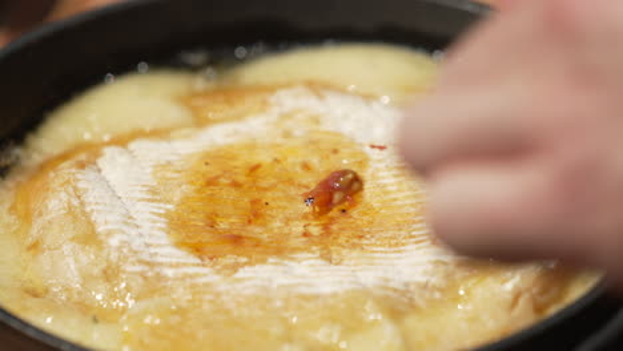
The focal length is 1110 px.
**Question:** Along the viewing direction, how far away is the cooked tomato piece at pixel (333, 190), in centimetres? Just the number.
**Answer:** 34.4

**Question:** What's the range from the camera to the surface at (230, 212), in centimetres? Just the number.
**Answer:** 34.3

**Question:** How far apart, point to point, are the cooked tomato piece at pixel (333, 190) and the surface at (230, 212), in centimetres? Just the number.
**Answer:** 3.2

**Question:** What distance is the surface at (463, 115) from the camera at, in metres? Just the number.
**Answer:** 0.244

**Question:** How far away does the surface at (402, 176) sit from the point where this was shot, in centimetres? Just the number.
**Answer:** 35.6

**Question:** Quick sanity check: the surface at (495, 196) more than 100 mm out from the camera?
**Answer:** Yes.

